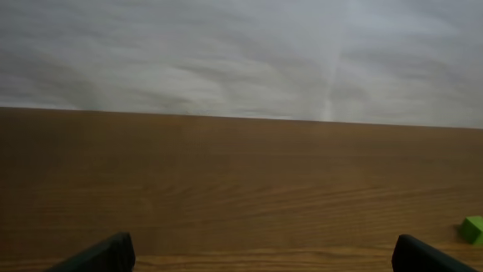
gripper lateral delta to the green cube (cm) = right 27.3
TCP advance needed to reach the green cube (cm) = 21.2
